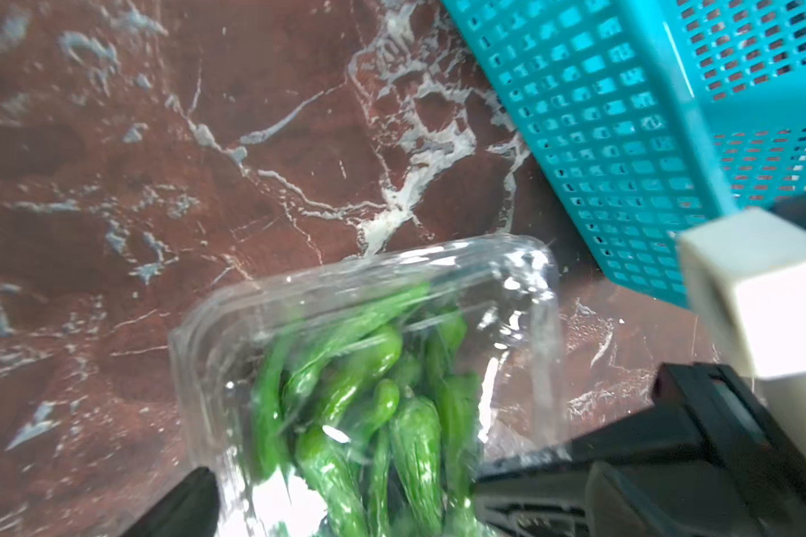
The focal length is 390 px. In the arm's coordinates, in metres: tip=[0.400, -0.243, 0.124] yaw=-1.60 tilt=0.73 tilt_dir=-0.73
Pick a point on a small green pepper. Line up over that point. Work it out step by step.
Small green pepper: at (368, 363)
Going straight down, the gripper lands at: (319, 411)
Offset right in the image ~ 0.021 m
Offset up in the image ~ 0.017 m
Image right, in the arm's axes = (cos(yaw), sin(yaw)) = (cos(-1.60), sin(-1.60)) = (-0.029, -1.000)
Image up, in the arm's axes = (-sin(yaw), cos(yaw)) = (1.000, -0.029)
Move = offset right * image right + offset up * image up = 0.021 * (-0.029, -1.000) + 0.017 * (1.000, -0.029) = (0.016, -0.021) m
New position = tip + move = (0.400, -0.243) + (0.016, -0.021) = (0.416, -0.264) m
Length of the move = sqrt(0.016**2 + (-0.021)**2) = 0.026 m
Lined up already (within 0.02 m)? 0.026 >= 0.02, so no
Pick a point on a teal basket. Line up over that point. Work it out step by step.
Teal basket: at (636, 101)
Going straight down, the gripper lands at: (319, 411)
Offset right in the image ~ 0.119 m
Offset up in the image ~ 0.120 m
Image right, in the arm's axes = (cos(yaw), sin(yaw)) = (cos(-1.60), sin(-1.60)) = (-0.029, -1.000)
Image up, in the arm's axes = (-sin(yaw), cos(yaw)) = (1.000, -0.029)
Move = offset right * image right + offset up * image up = 0.119 * (-0.029, -1.000) + 0.120 * (1.000, -0.029) = (0.117, -0.122) m
New position = tip + move = (0.400, -0.243) + (0.117, -0.122) = (0.517, -0.365) m
Length of the move = sqrt(0.117**2 + (-0.122)**2) = 0.169 m
Lined up already (within 0.02 m)? 0.169 >= 0.02, so no
